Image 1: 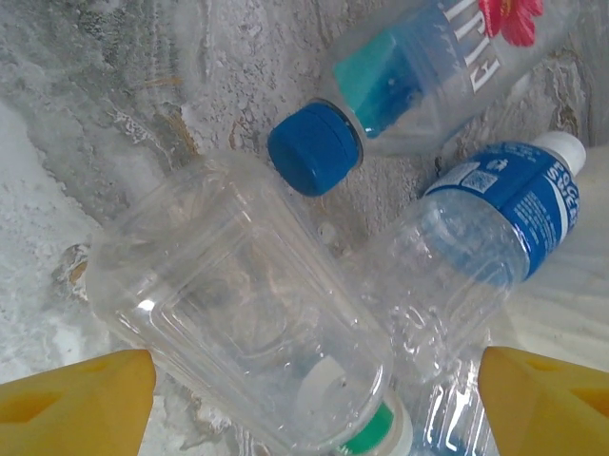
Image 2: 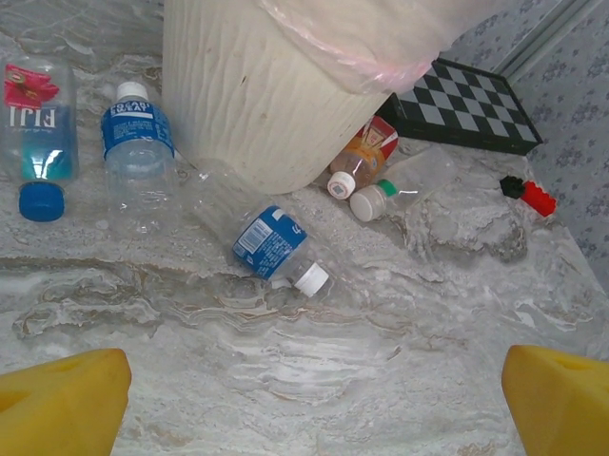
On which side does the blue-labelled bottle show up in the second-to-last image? right
